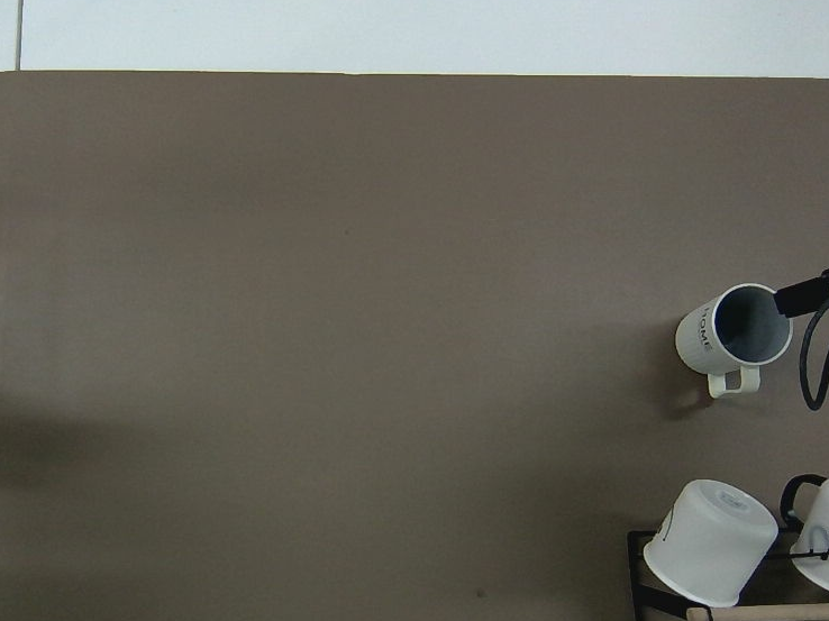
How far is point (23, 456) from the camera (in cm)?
84.6
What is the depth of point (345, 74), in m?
0.90
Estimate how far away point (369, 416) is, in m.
0.85
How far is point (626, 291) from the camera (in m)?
0.87
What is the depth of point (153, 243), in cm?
87.8
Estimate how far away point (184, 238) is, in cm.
87.9
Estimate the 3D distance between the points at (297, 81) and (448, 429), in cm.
44.0
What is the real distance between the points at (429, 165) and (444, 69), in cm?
12.1
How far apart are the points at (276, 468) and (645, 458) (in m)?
0.41
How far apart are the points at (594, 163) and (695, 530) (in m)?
0.43
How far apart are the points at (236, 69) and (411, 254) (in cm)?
29.9
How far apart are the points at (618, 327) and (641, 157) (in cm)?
20.1
